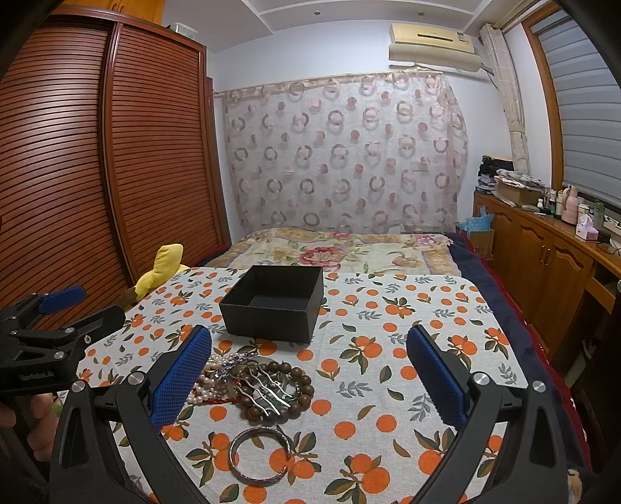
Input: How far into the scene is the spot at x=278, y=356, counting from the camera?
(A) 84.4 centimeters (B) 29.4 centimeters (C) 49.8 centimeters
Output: B
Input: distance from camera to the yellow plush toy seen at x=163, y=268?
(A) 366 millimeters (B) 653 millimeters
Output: B
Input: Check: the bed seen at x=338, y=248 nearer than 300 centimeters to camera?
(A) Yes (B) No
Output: A
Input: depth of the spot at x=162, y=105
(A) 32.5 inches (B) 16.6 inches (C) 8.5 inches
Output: A
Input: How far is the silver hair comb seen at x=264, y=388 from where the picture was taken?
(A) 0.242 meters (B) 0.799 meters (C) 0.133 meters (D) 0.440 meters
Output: A
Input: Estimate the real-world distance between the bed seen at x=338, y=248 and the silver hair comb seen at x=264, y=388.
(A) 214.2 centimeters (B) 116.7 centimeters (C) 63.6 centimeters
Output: B
